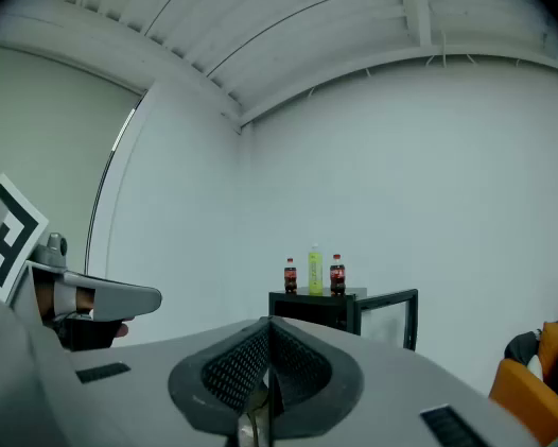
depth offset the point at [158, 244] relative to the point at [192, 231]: -21.9 centimetres.
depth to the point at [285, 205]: 123.7 centimetres.
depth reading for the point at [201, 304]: 96.0 centimetres.
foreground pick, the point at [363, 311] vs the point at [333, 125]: The point at [363, 311].
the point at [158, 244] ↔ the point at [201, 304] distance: 50.2 centimetres.
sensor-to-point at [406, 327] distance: 50.2 centimetres.
